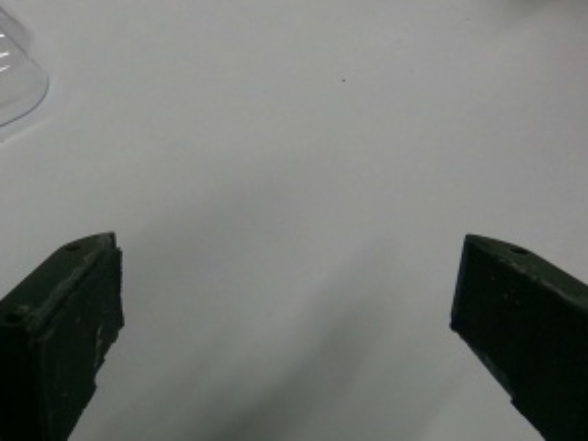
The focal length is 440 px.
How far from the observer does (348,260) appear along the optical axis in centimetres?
16.4

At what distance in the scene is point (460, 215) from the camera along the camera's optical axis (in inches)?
7.30

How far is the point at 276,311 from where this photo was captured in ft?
0.48

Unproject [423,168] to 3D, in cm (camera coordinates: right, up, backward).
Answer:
(5.4, 2.2, -19.4)

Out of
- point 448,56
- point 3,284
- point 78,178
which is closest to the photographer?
point 3,284

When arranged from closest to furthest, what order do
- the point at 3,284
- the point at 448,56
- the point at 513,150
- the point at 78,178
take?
the point at 3,284 < the point at 78,178 < the point at 513,150 < the point at 448,56

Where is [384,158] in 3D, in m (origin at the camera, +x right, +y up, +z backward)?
(0.038, 0.026, -0.192)

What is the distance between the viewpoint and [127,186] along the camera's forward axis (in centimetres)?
16.0

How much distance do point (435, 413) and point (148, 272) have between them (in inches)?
4.06

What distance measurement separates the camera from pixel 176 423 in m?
0.12

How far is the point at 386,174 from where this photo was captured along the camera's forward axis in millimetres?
188

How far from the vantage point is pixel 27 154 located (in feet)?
0.52

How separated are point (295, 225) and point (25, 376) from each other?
0.12m

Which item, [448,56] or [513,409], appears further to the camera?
[448,56]

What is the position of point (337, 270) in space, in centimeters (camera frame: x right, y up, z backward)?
(1.5, -1.8, -16.1)

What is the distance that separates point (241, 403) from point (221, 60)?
0.15 m

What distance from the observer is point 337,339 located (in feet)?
0.48

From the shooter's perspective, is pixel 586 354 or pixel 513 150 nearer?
pixel 586 354

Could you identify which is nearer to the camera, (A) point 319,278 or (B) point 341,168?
(A) point 319,278

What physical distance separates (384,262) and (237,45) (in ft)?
0.41

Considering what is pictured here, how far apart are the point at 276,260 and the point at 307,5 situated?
152 mm

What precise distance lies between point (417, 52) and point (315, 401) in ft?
0.59

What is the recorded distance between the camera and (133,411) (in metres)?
0.12
